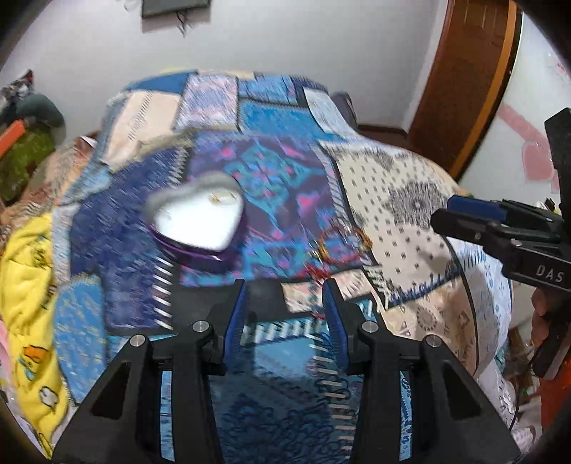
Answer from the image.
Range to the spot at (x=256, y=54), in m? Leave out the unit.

1.059

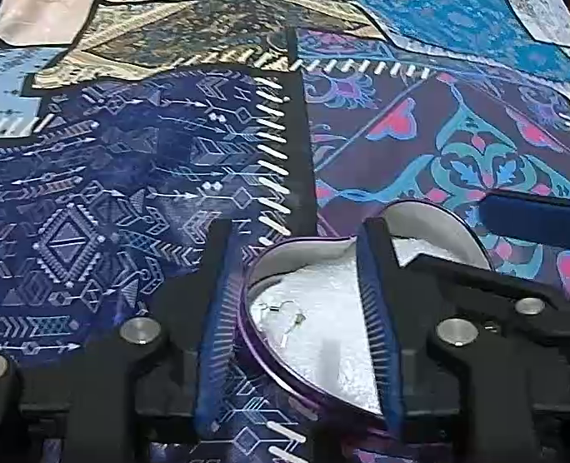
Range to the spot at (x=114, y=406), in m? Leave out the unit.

0.070

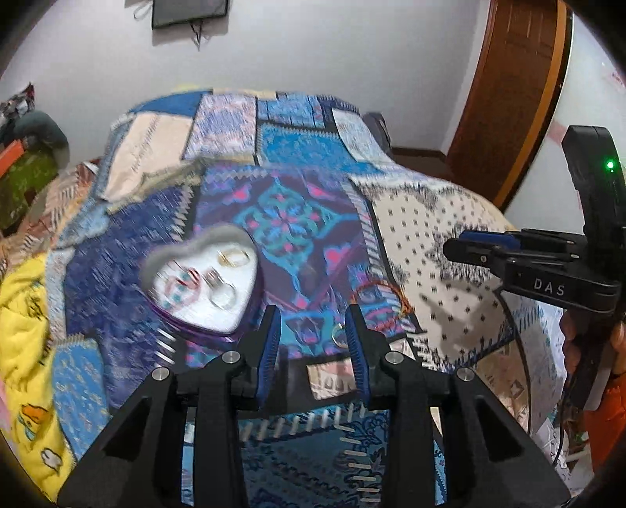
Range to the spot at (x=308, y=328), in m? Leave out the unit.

0.183

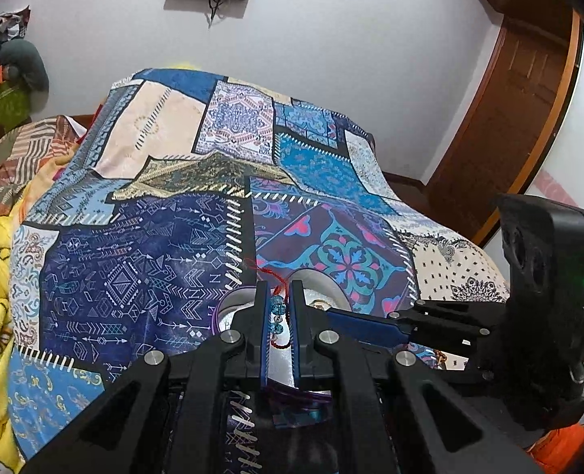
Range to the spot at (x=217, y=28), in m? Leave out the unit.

0.877

